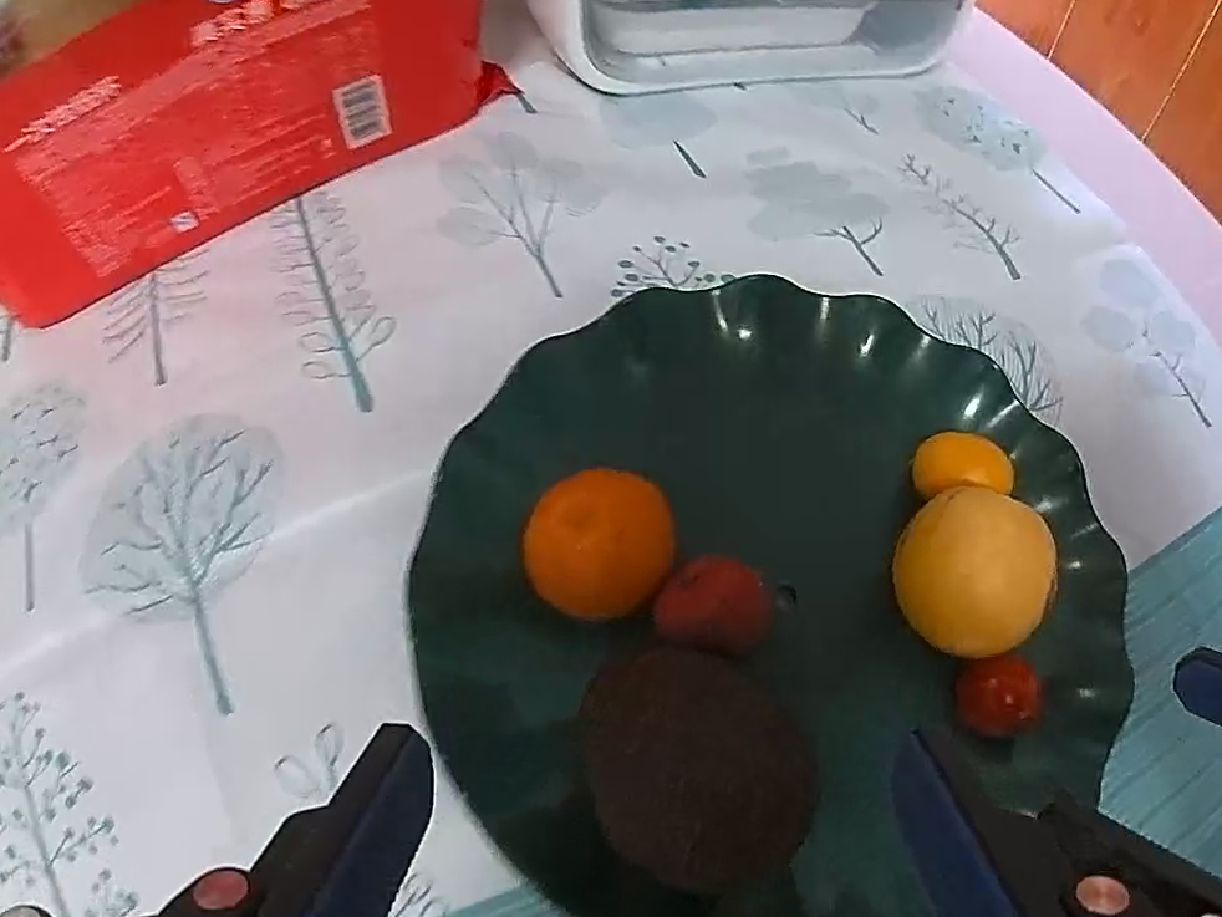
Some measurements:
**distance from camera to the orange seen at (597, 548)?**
Its depth is about 0.220 m.

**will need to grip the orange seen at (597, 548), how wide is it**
That'd be about 0.046 m.

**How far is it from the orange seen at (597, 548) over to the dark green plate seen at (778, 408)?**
About 0.098 m apart.

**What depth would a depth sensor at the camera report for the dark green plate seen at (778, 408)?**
Depth: 0.277 m.

